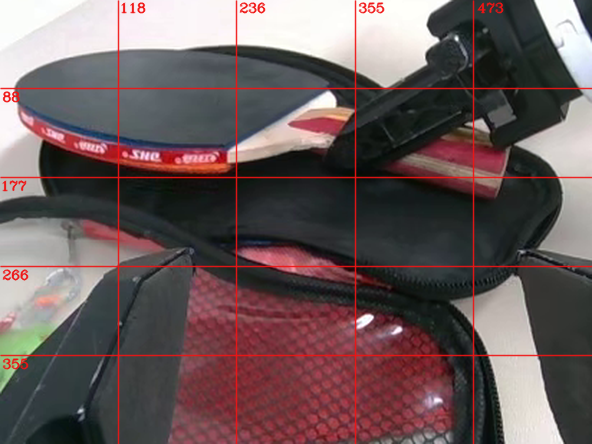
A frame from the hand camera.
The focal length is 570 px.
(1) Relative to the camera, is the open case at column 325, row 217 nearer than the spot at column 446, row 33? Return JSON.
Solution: {"estimate": false}
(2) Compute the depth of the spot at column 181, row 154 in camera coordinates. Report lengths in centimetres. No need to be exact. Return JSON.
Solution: {"estimate_cm": 24}
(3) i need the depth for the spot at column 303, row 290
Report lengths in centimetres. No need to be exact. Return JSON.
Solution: {"estimate_cm": 21}
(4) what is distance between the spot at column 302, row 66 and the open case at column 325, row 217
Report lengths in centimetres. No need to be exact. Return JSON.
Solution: {"estimate_cm": 14}
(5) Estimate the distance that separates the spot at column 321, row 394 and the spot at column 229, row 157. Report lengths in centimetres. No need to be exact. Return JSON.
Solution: {"estimate_cm": 11}
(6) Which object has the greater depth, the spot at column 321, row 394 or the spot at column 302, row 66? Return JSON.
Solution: {"estimate": "spot at column 302, row 66"}
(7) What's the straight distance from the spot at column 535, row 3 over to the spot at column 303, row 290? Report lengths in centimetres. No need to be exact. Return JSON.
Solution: {"estimate_cm": 13}
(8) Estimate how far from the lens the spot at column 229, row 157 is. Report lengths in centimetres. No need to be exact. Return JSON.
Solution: {"estimate_cm": 25}
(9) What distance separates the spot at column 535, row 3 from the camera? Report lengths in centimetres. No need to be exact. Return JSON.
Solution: {"estimate_cm": 19}
